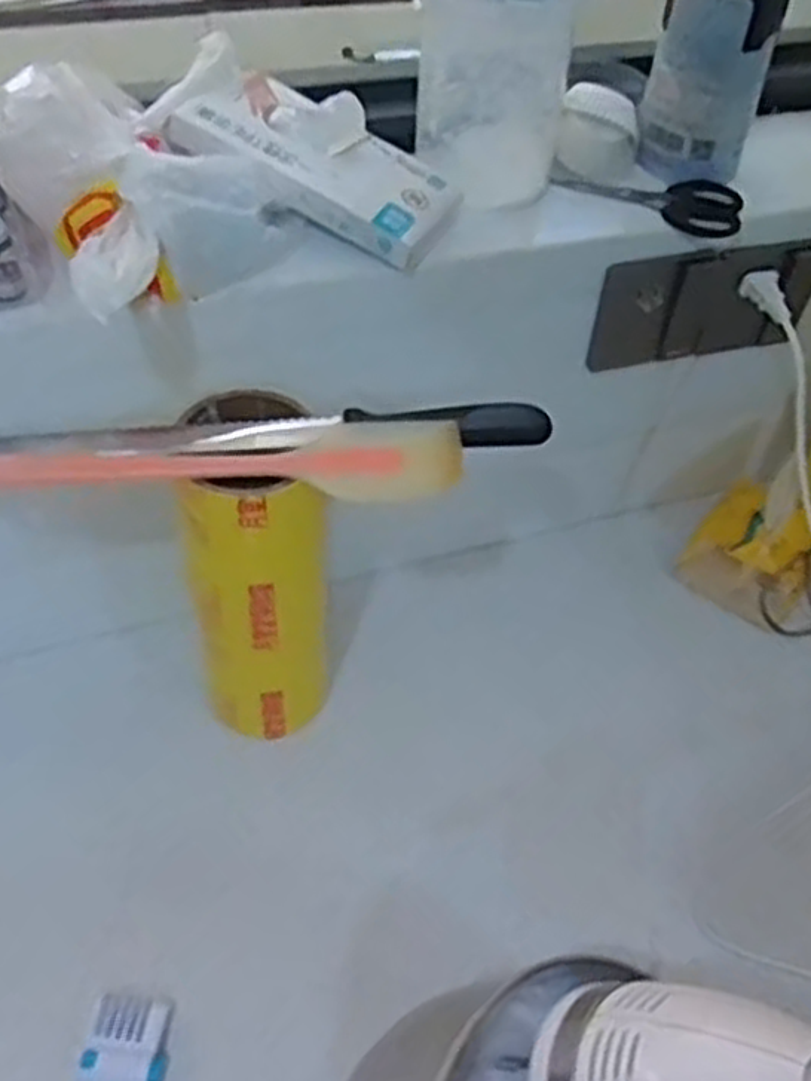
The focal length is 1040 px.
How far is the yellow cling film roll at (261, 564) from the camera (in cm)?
68.2
